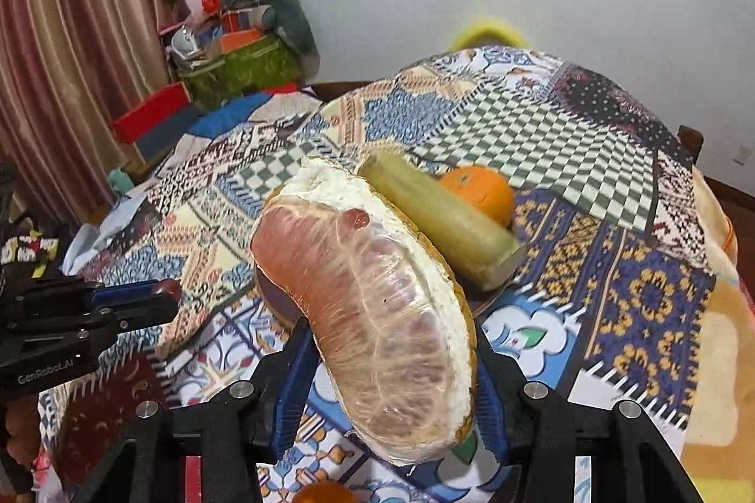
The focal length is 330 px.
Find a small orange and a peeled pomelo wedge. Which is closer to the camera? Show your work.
Small orange: at (482, 187), depth ≈ 21.2 cm
Peeled pomelo wedge: at (384, 303), depth ≈ 9.6 cm
Comparison: 9.6 < 21.2
Closer to the camera: peeled pomelo wedge
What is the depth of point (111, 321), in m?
0.121
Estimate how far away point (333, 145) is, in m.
0.372
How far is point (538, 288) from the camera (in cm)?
19.7
